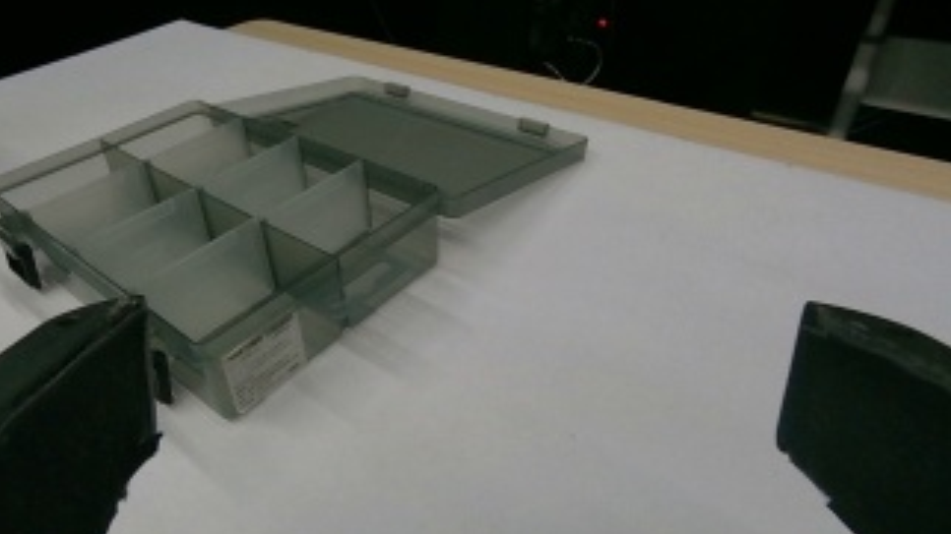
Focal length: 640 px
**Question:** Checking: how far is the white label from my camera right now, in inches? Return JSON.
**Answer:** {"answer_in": 9.4}

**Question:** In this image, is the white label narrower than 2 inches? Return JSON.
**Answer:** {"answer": true}

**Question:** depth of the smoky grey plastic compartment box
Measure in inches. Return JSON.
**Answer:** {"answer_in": 13.0}

